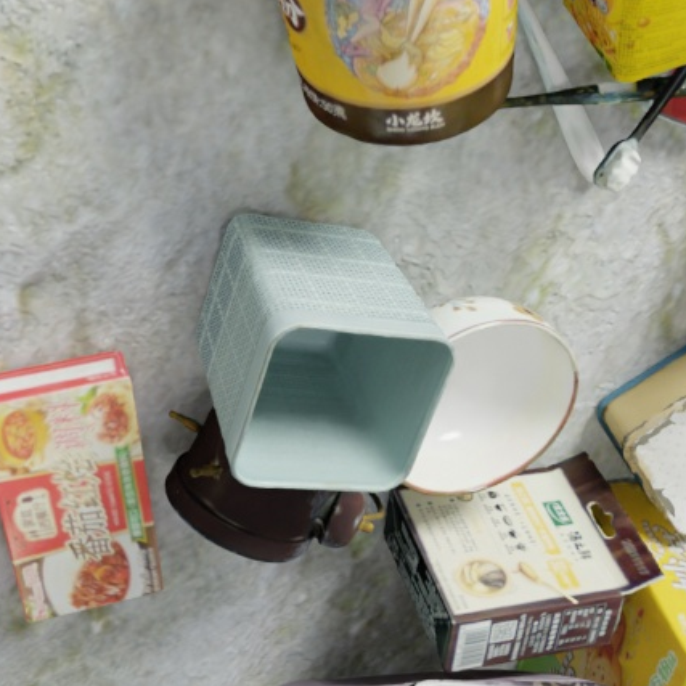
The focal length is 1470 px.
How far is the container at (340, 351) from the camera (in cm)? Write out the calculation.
Opposite edges: (325, 223), (325, 491)
Actual size ≈ 12.7 cm
Apparent size = 491 - 223 = 268 px
Distance from the camera = focal length · actual size / apparent size = 1470 · 12.7 / 268 = 69.7 cm
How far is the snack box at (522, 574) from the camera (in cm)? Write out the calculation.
Opposite edges: (408, 584), (643, 540)
Actual size ≈ 13.6 cm
Apparent size = √((643 - 408)² + (584 - 540)²) = 239 px
Distance from the camera = focal length · actual size / apparent size = 1470 · 13.6 / 239 = 83.6 cm
